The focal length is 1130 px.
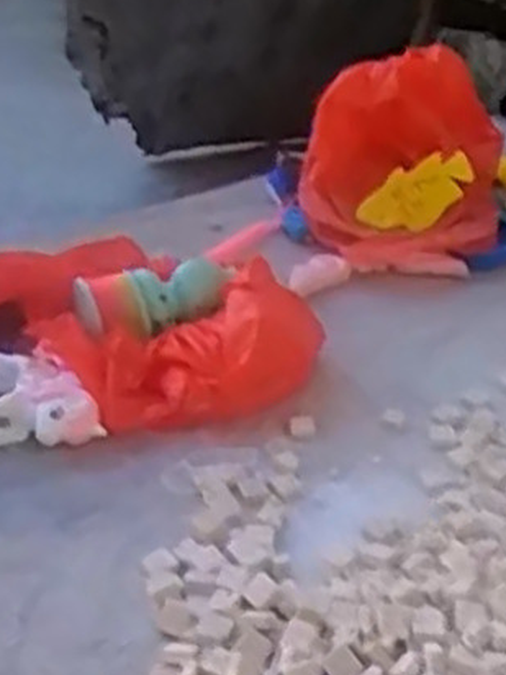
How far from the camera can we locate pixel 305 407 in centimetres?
74.2

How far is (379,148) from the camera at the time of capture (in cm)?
88.0

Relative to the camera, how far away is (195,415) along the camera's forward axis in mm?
723

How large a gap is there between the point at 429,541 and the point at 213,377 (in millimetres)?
172

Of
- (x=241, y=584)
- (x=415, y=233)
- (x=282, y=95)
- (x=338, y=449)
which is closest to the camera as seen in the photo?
(x=241, y=584)

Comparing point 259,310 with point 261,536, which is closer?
point 261,536

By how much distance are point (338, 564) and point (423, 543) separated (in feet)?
0.167

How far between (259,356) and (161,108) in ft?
3.960

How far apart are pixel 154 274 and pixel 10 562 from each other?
0.228 meters

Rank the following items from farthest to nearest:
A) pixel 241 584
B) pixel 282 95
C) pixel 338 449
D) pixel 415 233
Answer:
pixel 282 95
pixel 415 233
pixel 338 449
pixel 241 584

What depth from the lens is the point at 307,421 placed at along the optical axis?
0.726 meters

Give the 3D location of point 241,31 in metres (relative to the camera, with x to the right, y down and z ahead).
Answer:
(-0.017, -0.456, 1.672)

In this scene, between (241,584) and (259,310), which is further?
(259,310)

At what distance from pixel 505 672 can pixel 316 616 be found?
0.101 metres

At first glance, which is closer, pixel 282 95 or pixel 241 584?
pixel 241 584

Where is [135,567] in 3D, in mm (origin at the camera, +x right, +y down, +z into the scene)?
(-63, 123, 622)

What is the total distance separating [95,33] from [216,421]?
98.4cm

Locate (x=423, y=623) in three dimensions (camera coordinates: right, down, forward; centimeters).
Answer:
(8.6, 14.4, 56.8)

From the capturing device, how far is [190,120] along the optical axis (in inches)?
75.06

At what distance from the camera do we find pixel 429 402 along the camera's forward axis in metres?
0.745

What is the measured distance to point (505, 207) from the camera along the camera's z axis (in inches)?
36.85

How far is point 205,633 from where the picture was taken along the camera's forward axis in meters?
0.579

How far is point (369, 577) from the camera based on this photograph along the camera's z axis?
0.603 meters
